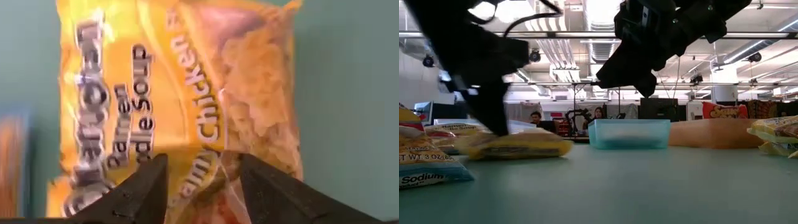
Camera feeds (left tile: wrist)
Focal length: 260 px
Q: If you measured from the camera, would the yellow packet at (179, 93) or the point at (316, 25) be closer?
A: The yellow packet at (179, 93) is nearer.
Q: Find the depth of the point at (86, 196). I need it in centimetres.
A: Depth: 9.9 centimetres.
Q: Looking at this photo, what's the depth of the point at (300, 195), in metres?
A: Roughly 0.070 metres from the viewpoint.
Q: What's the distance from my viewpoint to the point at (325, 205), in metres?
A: I'd say 0.065 metres.
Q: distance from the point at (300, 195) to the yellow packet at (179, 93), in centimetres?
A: I'd say 5.8 centimetres.
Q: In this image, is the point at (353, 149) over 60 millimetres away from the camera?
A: Yes
